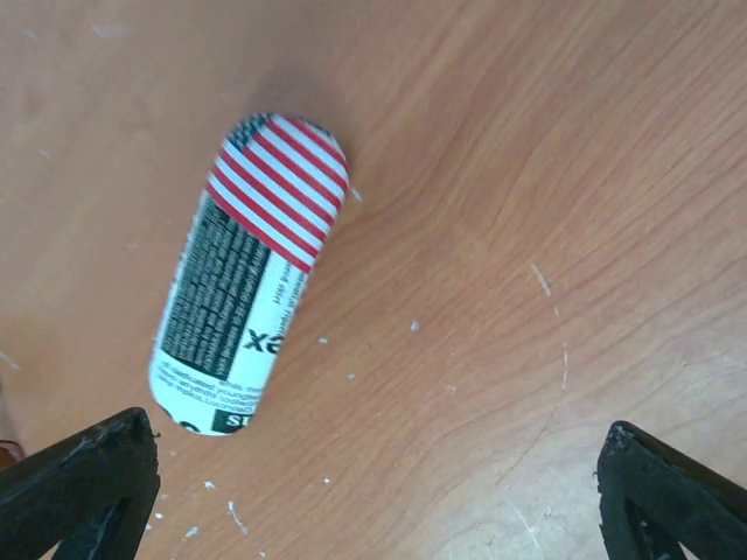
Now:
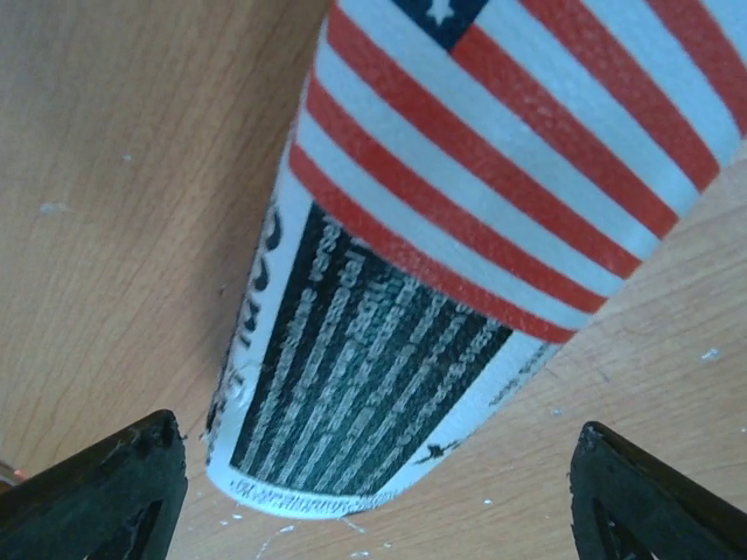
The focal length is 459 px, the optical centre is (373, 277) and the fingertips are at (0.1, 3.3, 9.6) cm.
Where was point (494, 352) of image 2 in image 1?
[266, 261]
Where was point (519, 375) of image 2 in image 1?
[282, 282]
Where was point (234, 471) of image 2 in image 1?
[160, 354]
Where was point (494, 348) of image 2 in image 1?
[266, 258]
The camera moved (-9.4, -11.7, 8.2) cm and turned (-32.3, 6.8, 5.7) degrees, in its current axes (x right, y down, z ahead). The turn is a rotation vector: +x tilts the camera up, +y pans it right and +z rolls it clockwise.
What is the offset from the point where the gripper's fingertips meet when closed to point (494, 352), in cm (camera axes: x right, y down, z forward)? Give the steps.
Match in image 1: (266, 261)
Lens distortion: small
Corrected for the turn = (266, 261) rotated by (32.3, -6.8, -5.7) degrees = (160, -25)
Disparity in y = -25 - 352 = -377 px
Pixels from centre = -25 - 277 = -302 px
Depth = (focal length × move down - pixels from centre × move ahead) / disparity = (459 × (-11.7) - (-302) × 8.2) / (-377) = (-5370.3 - (-2476.4)) / (-377) = -2893.9 / (-377) = 7.7 cm
Right of the camera = (x - centre x) × depth / focal length = (494 - 373) × 7.7 / 459 = 2.0 cm
Down from the camera = (y - centre y) × depth / focal length = (352 - 277) × 7.7 / 459 = 1.3 cm
Offset = (right, down, depth) - fingertips = (2.0, 1.3, 7.7) - (0.1, 3.3, 9.6) = (1.9, -2.0, -1.9) cm
Between the fingers? no
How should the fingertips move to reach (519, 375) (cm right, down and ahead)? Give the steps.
Match in image 1: (282, 282)
Lens distortion: small
Corrected for the turn = (282, 282) rotated by (32.3, -6.8, -5.7) degrees = (187, 4)
Disparity in y = 4 - 375 = -371 px
Pixels from centre = 4 - 277 = -273 px
Depth = (focal length × move down - pixels from centre × move ahead) / disparity = (459 × (-11.7) - (-273) × 8.2) / (-371) = (-5370.3 - (-2238.6)) / (-371) = -3131.7 / (-371) = 8.4 cm
Right of the camera = (x - centre x) × depth / focal length = (519 - 373) × 8.4 / 459 = 2.7 cm
Down from the camera = (y - centre y) × depth / focal length = (375 - 277) × 8.4 / 459 = 1.8 cm
Offset = (right, down, depth) - fingertips = (2.7, 1.8, 8.4) - (0.1, 3.3, 9.6) = (2.6, -1.5, -1.2) cm
Between the fingers? maybe
